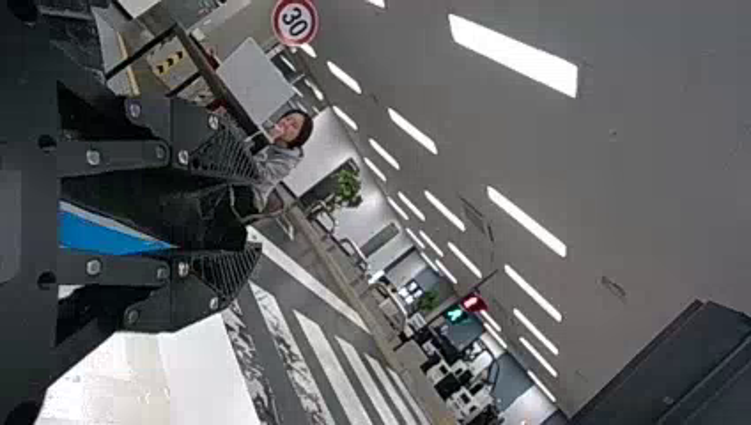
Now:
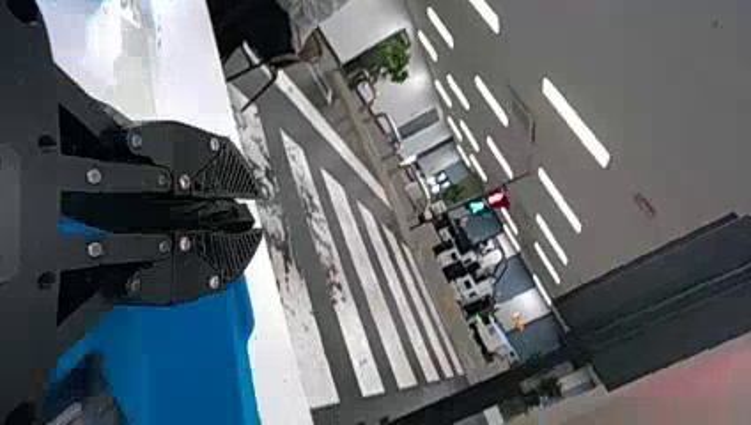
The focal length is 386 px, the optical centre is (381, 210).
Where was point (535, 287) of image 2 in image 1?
[534, 384]
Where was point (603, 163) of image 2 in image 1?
[561, 254]
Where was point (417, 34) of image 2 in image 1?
[363, 161]
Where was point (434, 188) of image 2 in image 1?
[408, 299]
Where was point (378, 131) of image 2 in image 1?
[343, 256]
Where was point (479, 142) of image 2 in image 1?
[441, 248]
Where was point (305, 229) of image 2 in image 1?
[288, 385]
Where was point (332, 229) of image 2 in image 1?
[315, 375]
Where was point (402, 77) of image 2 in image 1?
[357, 201]
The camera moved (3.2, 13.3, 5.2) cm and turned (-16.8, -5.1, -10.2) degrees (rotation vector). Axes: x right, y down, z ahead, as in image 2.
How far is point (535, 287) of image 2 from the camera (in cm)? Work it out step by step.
Match in image 1: (534, 384)
Lens distortion: small
With the camera's turn undone = (534, 384) rotated by (16.8, 5.1, 10.2) degrees = (537, 290)
Disparity in y = 290 - 287 = 3 px, too small to triangulate
Depth ~ 938.0 cm
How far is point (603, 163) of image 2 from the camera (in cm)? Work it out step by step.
Match in image 1: (561, 254)
Lens distortion: small
With the camera's turn undone = (561, 254) rotated by (16.8, 5.1, 10.2) degrees = (603, 176)
Disparity in y = 176 - 163 = 13 px
Pixels from centre = 176 - 210 = -34 px
Depth = (focal length * move down - pixels from centre * move ahead) / disparity = (386 * 13.3 - (-34) * 5.2) / 13 = (5133.8 - (-176.8)) / 13 = 5310.6 / 13 = 408.5 cm
